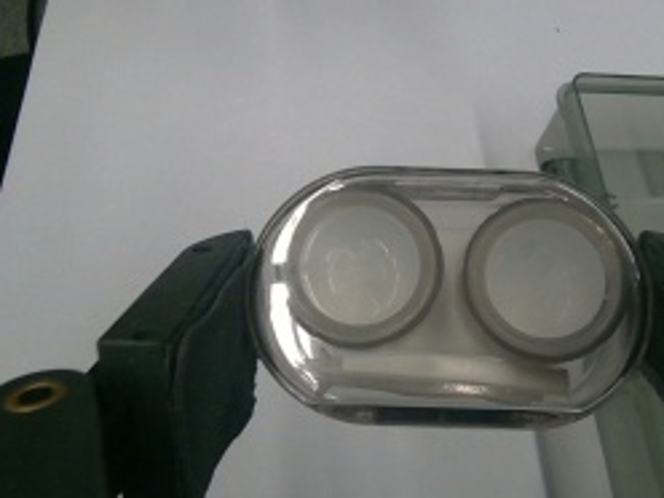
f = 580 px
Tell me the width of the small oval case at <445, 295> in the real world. ~35 millimeters
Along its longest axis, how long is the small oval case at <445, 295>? ~52 millimeters
